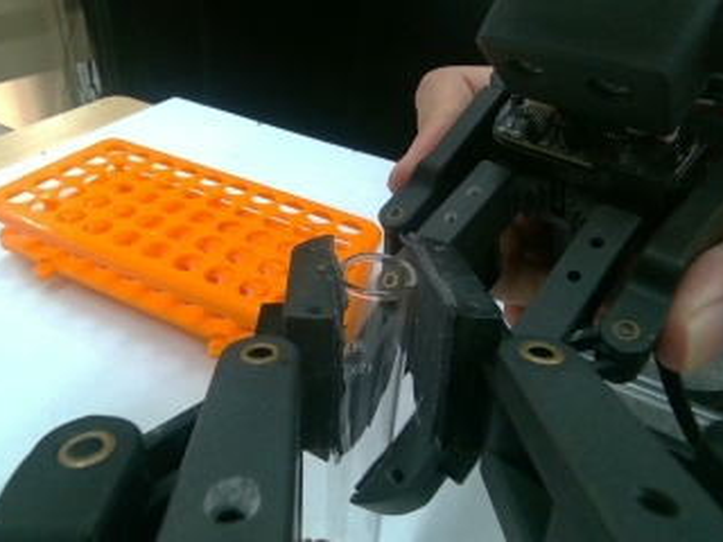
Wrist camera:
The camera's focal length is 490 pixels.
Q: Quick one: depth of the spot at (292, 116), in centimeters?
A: 124.0cm
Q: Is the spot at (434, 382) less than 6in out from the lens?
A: yes
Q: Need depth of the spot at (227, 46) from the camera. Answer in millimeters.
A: 1232mm
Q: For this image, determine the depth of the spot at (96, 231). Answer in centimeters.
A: 29.8cm
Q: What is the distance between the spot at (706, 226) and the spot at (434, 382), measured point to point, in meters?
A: 0.072m
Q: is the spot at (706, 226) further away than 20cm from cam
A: no
